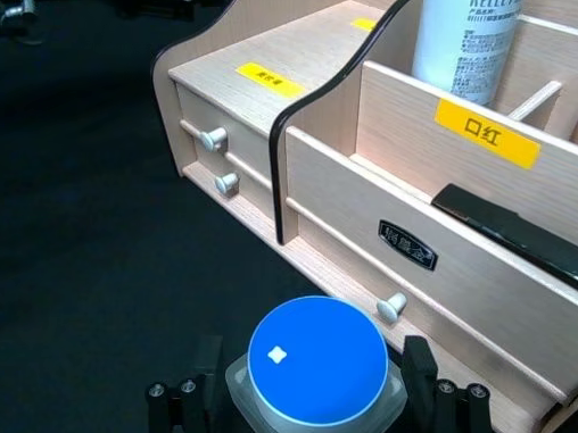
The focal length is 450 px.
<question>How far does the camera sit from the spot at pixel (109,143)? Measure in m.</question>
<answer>0.370</answer>
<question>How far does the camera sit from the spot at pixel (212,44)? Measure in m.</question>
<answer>0.294</answer>
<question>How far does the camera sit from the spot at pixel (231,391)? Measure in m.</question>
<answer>0.192</answer>
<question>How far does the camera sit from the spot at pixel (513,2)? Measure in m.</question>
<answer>0.187</answer>
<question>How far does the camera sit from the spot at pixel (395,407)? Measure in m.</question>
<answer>0.178</answer>
